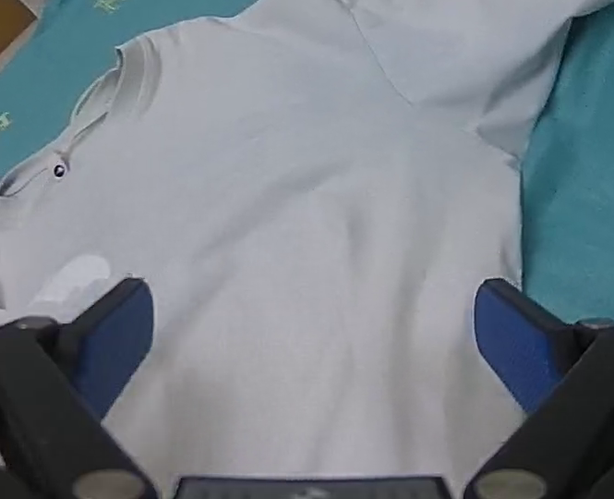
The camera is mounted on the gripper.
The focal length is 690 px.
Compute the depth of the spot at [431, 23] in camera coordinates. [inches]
The depth is 14.7 in.

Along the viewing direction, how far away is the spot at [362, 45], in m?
0.387 m.

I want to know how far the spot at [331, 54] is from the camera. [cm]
Looks like 40.1 cm.

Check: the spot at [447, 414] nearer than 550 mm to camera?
Yes

